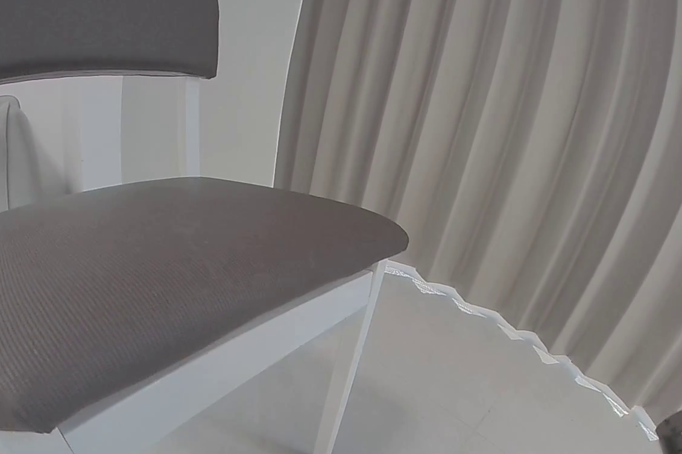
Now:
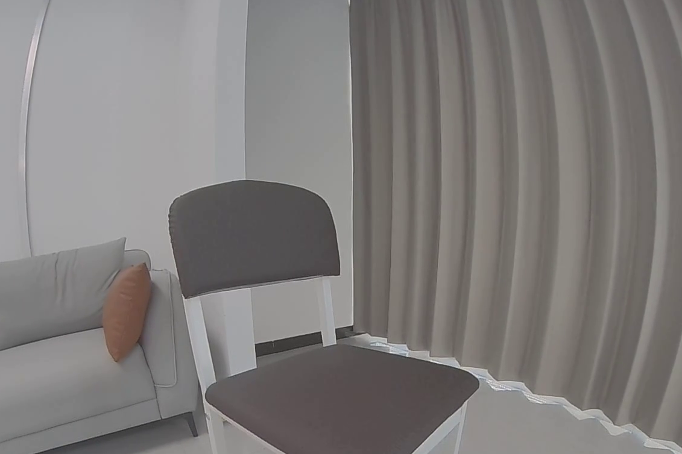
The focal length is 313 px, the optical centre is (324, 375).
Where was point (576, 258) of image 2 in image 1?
[545, 159]
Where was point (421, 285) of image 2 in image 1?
[355, 159]
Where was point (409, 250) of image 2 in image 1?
[347, 117]
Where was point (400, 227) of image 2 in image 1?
[341, 89]
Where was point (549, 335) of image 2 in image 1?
[495, 238]
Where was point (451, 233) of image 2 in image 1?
[401, 103]
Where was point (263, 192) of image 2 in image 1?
out of view
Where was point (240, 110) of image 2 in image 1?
out of view
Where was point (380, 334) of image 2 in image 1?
hidden
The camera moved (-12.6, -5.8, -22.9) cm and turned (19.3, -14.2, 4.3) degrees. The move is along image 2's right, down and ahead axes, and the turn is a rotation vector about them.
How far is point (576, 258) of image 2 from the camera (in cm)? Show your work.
Same point in image 1: (545, 159)
Lens distortion: too large to triangulate
Depth by eye ≈ 111.4 cm
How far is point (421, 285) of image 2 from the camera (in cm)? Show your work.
Same point in image 1: (355, 159)
Lens distortion: too large to triangulate
Depth by eye ≈ 182.9 cm
